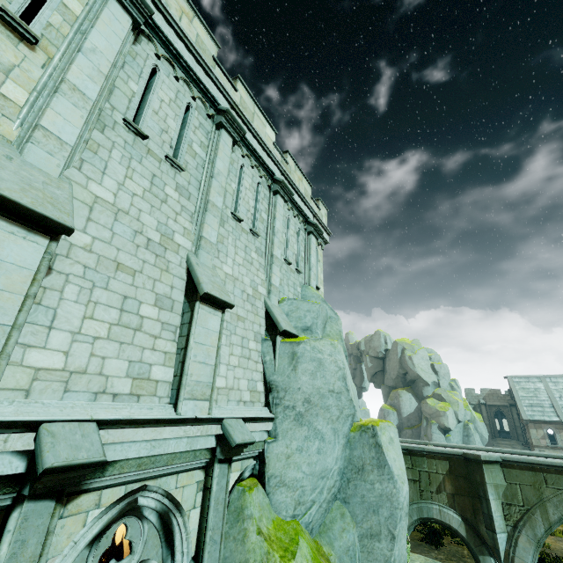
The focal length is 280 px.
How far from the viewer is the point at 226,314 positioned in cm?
720

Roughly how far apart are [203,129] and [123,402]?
7.19m

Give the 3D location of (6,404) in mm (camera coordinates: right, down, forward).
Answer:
(-3151, 1407, 3227)

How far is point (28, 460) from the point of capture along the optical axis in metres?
3.28

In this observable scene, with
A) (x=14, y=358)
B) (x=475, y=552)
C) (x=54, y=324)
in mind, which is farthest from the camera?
(x=475, y=552)

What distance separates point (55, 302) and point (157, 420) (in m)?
2.37

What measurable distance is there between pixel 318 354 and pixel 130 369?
199 inches

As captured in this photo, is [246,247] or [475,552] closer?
[246,247]

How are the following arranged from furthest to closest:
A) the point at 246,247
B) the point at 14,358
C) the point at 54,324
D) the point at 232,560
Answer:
the point at 246,247 → the point at 232,560 → the point at 54,324 → the point at 14,358

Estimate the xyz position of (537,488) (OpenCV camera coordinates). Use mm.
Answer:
(11653, 9446, 12836)

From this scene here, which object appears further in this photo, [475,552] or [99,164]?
[475,552]

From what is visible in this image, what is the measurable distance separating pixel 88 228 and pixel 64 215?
899 mm

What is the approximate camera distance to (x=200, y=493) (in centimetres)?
550

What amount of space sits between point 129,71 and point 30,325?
5.69 meters

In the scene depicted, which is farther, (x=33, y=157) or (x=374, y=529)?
(x=374, y=529)

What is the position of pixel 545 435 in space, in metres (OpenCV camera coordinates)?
(33.31, 19.45, 35.47)

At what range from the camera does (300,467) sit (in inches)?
278

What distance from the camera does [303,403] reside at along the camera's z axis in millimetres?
7652

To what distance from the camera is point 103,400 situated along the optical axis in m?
4.21

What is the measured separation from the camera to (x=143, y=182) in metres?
5.89

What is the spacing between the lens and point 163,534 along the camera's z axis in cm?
497

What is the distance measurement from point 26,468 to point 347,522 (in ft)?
23.7

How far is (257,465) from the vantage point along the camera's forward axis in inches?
277
